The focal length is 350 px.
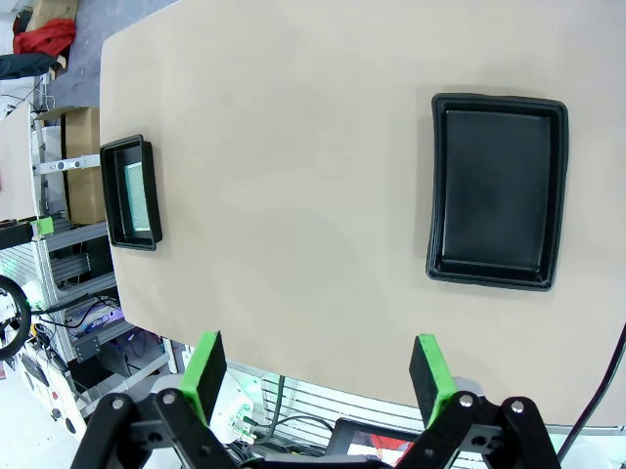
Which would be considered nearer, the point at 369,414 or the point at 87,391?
the point at 369,414

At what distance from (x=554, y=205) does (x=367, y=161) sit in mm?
210

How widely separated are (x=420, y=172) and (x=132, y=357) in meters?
2.468

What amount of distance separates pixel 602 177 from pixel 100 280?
6.121 feet

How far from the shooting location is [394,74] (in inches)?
13.59

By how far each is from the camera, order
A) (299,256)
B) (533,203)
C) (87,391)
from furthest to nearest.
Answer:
(87,391) → (299,256) → (533,203)

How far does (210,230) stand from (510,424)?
0.479 metres

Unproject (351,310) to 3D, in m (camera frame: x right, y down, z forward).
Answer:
(0.050, 0.084, 0.437)

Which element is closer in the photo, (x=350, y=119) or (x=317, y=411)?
(x=350, y=119)

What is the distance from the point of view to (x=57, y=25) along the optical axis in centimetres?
159.9

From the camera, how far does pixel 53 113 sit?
4.505ft

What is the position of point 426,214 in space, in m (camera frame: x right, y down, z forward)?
(0.126, -0.033, 0.370)

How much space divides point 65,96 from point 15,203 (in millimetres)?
1241

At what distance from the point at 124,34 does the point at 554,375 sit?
0.863 meters

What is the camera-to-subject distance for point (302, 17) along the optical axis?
0.368 meters

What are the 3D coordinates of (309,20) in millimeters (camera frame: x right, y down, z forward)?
(-3, -274, 366)

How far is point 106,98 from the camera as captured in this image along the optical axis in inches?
21.65

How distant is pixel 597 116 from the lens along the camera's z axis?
0.852ft

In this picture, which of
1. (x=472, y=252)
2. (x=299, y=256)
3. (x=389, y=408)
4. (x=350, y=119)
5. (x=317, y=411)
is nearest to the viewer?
(x=472, y=252)

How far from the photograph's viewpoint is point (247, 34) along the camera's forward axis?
15.88 inches

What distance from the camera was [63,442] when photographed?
6.220 ft

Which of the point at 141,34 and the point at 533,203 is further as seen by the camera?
the point at 141,34

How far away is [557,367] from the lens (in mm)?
336
